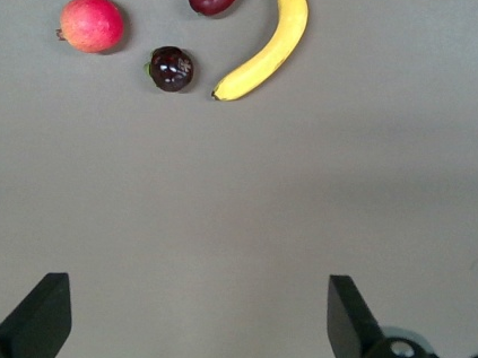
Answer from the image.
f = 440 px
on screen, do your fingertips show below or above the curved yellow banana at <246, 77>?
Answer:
The fingertips appear below the curved yellow banana at <246, 77> in the photo.
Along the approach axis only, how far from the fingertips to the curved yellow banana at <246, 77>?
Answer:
Roughly 16.9 inches ahead of the tips.
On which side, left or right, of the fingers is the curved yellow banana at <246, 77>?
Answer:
Going by the photo, right.
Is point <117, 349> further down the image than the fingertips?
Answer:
Yes.
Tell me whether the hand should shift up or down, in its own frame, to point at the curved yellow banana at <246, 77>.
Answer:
It's up.
